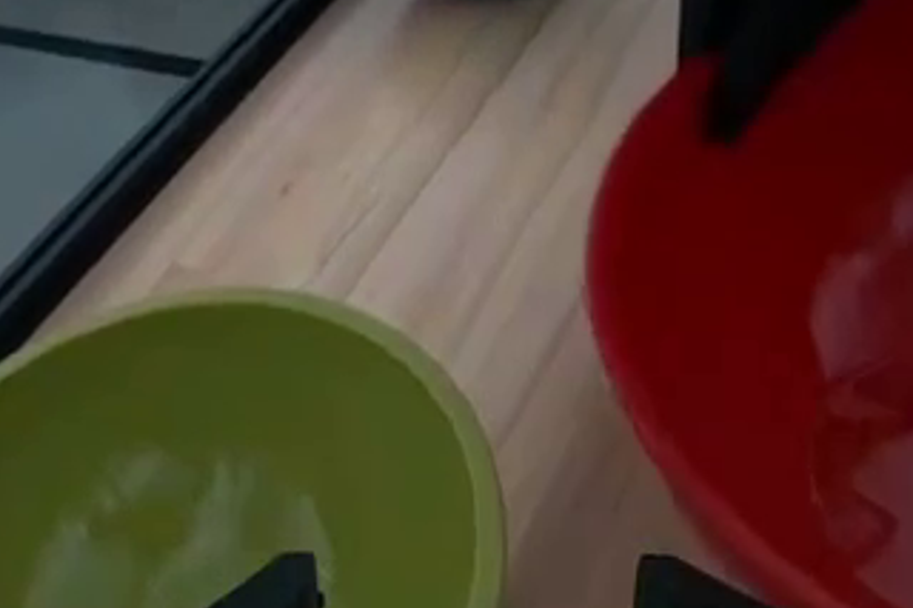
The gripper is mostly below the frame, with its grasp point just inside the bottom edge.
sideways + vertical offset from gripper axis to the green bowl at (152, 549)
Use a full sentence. To line the gripper up with the green bowl at (152, 549) in its own frame, it should move 10.0 cm left and 8.8 cm down.
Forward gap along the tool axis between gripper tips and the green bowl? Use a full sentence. Moving straight along its axis, the tool tip reaches the level of the green bowl after 19.0 cm.
